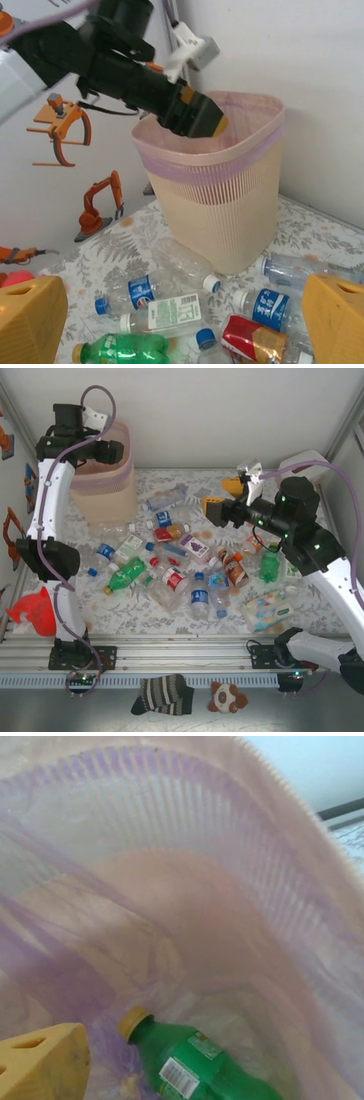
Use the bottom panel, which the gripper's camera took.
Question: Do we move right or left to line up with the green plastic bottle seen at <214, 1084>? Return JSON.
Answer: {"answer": "left"}

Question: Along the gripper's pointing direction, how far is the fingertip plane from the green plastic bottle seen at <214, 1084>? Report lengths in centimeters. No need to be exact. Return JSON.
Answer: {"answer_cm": 15}

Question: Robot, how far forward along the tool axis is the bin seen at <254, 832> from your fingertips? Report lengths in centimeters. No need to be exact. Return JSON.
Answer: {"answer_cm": 10}

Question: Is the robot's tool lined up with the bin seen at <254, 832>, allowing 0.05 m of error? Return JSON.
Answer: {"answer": true}

